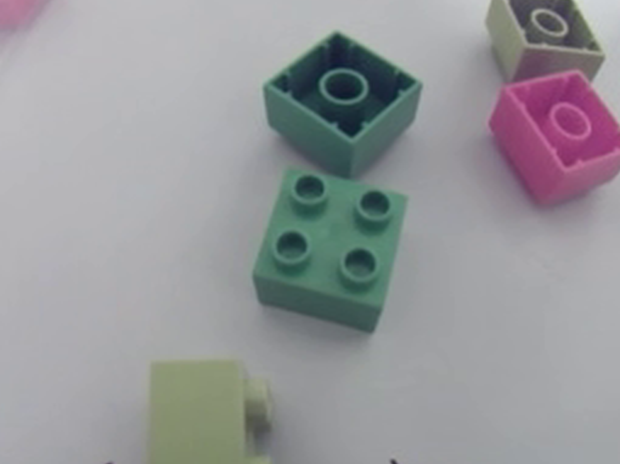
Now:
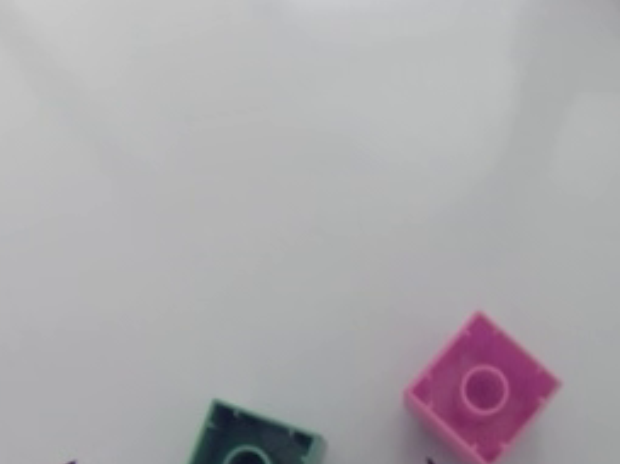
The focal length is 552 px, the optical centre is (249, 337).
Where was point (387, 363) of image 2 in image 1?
[482, 98]
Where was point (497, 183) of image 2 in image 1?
[607, 43]
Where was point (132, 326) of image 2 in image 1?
[265, 1]
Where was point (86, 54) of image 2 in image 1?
out of view
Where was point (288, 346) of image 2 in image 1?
[400, 55]
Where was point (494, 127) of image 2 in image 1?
[616, 15]
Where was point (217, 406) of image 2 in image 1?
[336, 38]
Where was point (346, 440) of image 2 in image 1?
[428, 134]
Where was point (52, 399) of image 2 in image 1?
[162, 29]
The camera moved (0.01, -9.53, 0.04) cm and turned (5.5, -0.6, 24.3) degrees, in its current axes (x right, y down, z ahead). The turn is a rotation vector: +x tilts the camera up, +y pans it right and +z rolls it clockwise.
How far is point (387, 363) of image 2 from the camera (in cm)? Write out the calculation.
Match in image 1: (482, 98)
Lens distortion: too large to triangulate
Depth by eye ≈ 16.3 cm
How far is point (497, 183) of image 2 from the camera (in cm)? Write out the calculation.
Match in image 1: (607, 43)
Lens distortion: too large to triangulate
Depth by eye ≈ 17.1 cm
